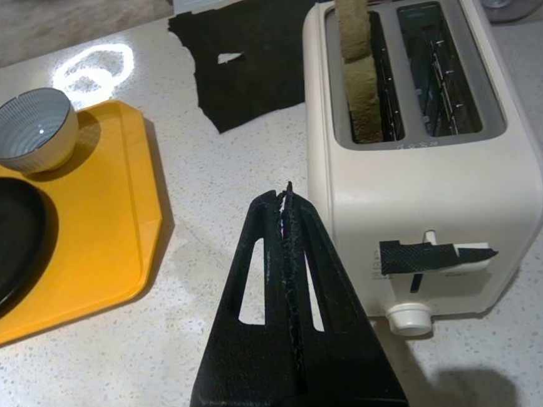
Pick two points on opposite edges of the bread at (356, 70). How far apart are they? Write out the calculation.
True span ≈ 1.8 cm
Opposite edges: (343, 72), (375, 68)
Apparent span = √((375 − 343)² + (72 − 68)²) = 32 px
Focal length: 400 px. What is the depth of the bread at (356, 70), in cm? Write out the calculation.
Distance = focal length × true span ÷ apparent span = 400 × 1.8 ÷ 32 = 22.5 cm
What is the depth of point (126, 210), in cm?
46.1
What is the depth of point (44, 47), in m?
2.34
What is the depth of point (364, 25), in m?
0.21
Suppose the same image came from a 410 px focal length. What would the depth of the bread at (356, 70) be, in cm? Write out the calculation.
Distance = focal length × true span ÷ apparent span = 410 × 1.8 ÷ 32 = 23.1 cm
